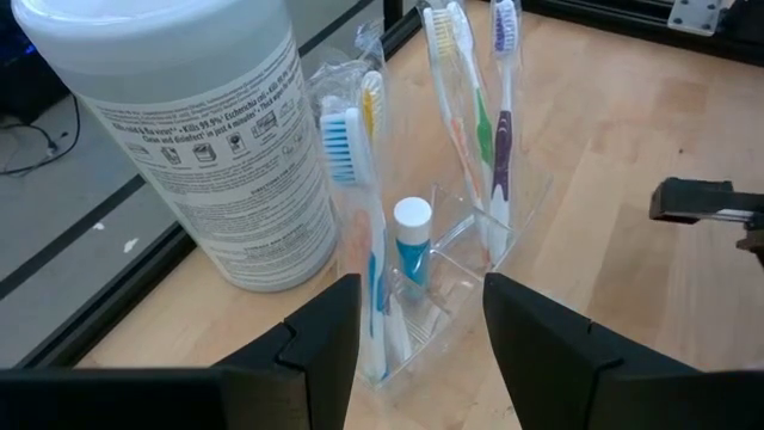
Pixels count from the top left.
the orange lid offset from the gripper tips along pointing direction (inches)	no orange lid in this image
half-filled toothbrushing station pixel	[460, 258]
